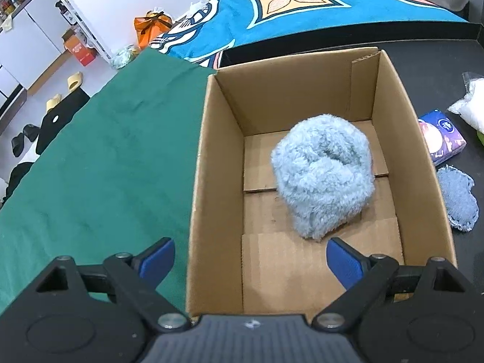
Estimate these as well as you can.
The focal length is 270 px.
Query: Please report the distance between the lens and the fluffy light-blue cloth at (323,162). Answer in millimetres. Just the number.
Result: 190
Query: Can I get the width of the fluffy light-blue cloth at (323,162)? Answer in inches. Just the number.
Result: 2.9
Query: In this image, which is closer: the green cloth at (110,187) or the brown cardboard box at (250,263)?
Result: brown cardboard box
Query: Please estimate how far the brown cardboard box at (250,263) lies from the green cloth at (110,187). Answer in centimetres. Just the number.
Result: 24.1
